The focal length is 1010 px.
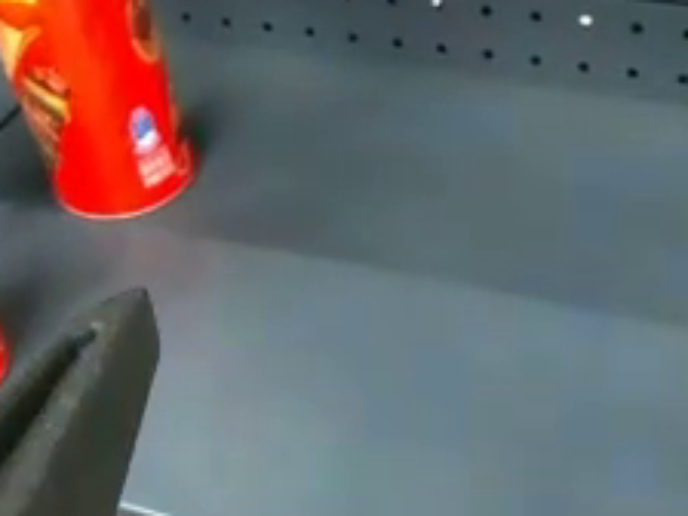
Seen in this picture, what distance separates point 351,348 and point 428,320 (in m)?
0.033

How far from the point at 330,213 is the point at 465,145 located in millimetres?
78

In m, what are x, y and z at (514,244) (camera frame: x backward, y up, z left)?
(-0.433, 0.006, -0.075)

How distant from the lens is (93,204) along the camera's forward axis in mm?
474

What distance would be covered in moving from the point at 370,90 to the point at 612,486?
0.883 feet

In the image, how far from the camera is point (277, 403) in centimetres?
38.1

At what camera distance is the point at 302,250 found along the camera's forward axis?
0.445m

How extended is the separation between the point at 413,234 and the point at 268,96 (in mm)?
137

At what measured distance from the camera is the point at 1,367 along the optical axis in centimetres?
39.9

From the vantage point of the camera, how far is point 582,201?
44.9 cm

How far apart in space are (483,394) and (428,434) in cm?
2.7

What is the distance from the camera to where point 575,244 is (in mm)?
428

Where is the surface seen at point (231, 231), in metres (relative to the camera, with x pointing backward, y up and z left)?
(-0.462, 0.011, 0.048)

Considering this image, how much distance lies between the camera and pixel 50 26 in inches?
16.08

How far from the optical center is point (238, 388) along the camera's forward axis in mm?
390

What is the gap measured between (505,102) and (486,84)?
1.9 cm

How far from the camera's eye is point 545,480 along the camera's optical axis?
1.113 ft

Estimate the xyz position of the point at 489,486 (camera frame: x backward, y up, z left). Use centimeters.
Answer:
(-34.0, -7.9, -5.1)
